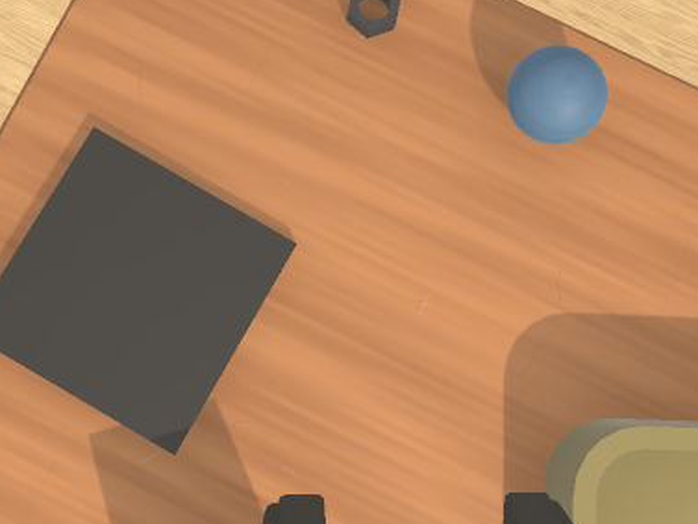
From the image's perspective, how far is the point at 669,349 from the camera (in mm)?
313

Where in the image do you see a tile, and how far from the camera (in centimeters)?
[132, 289], 29.6 centimeters

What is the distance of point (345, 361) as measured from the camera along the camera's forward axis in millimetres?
305

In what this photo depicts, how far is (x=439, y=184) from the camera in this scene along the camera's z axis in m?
0.31

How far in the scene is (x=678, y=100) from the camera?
32.0 centimetres

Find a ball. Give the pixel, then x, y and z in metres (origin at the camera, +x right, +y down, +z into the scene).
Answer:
[556, 95], at (0.062, -0.050, 0.286)

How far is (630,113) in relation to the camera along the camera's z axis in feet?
1.04

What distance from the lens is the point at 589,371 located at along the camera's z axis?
0.31 m

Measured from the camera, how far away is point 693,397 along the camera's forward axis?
12.30 inches
